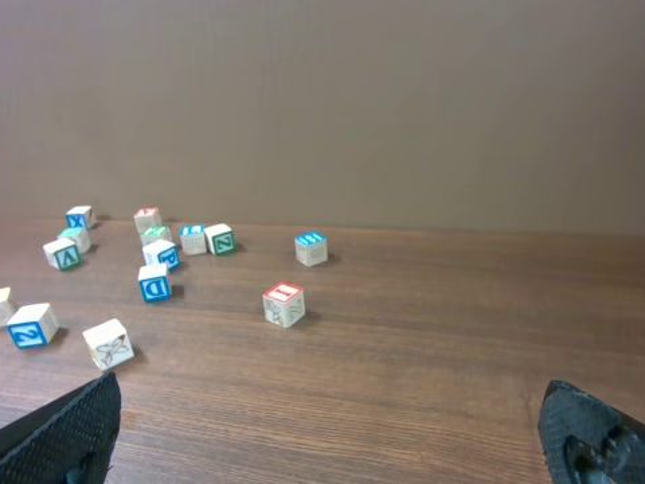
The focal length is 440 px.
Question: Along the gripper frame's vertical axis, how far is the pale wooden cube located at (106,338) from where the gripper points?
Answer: 16.3 cm down

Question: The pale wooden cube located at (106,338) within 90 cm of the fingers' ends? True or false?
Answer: true

